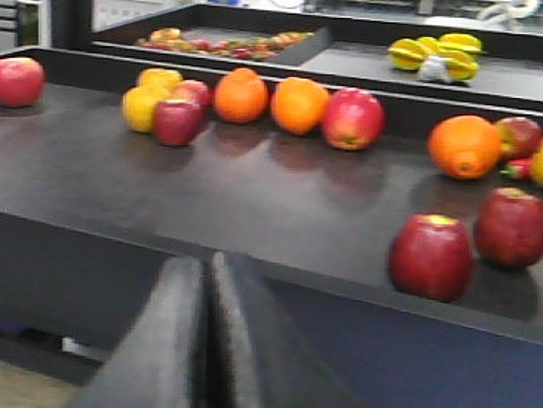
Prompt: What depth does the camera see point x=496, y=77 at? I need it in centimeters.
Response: ~171.4cm

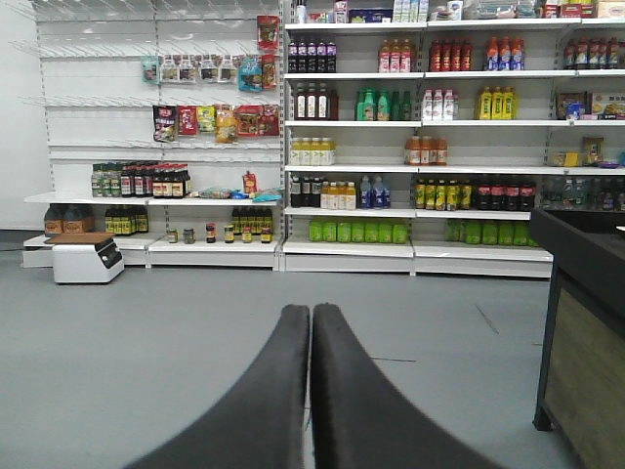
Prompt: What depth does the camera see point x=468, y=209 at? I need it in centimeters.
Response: ~322.9cm

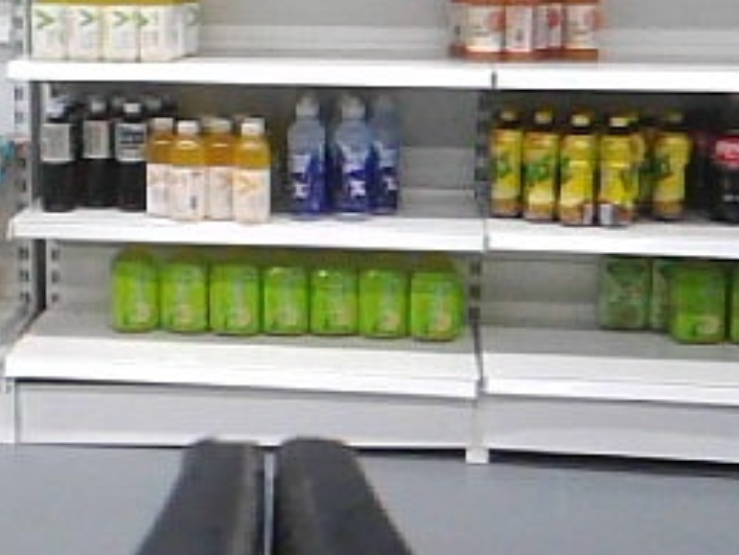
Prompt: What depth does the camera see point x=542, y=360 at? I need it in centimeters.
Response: ~269.0cm

